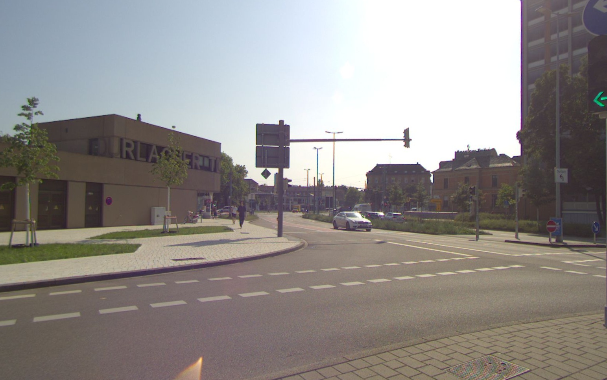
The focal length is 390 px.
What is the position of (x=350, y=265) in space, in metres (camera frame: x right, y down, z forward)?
(1.17, 1.82, 9.72)

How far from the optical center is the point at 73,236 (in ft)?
60.0

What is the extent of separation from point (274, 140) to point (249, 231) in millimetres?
5112

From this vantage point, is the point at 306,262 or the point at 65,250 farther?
the point at 65,250

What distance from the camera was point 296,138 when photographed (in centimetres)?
2169

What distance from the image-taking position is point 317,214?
58.6 metres

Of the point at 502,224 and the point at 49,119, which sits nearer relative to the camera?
the point at 49,119

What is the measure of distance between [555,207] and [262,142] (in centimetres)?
4910

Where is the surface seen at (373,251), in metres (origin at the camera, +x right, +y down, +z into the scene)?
(2.24, 1.93, 12.60)

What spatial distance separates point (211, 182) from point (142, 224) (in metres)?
10.9

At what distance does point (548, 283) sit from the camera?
25.2 ft

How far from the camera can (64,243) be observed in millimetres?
14443

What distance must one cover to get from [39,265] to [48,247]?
4917 millimetres

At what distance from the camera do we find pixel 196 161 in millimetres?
34928

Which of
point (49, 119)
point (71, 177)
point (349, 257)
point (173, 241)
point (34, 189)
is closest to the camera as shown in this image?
point (349, 257)

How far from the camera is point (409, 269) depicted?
9231 mm

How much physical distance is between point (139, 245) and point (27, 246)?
12.5 feet

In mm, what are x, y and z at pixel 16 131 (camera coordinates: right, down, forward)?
(-11013, -2140, 14462)

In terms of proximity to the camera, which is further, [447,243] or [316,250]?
[447,243]

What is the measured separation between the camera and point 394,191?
7184 cm

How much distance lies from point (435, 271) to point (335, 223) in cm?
2262

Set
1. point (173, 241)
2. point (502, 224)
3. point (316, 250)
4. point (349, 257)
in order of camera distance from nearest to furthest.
point (349, 257) → point (316, 250) → point (173, 241) → point (502, 224)

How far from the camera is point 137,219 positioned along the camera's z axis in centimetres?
2839
